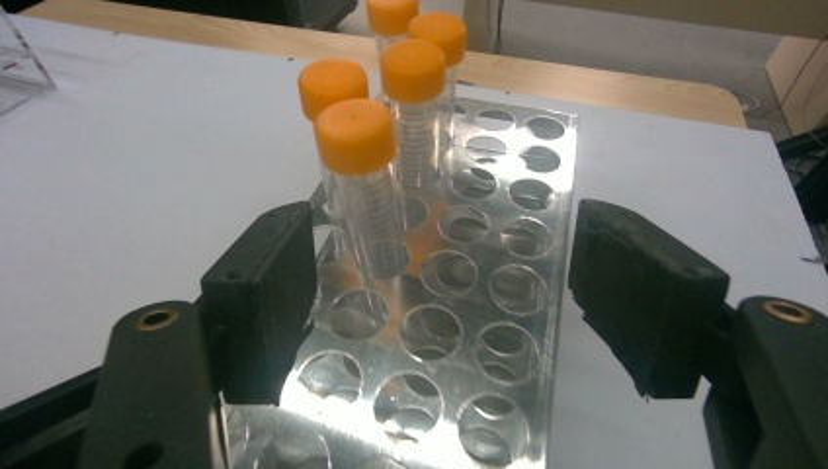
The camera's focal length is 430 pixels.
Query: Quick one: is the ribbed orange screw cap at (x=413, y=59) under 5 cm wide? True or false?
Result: True.
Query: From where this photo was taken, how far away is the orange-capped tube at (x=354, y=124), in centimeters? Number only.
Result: 10.5
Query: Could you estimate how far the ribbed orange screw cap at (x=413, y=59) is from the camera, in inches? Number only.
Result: 5.2
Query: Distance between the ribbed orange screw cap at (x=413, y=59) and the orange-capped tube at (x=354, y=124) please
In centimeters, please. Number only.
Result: 4.1
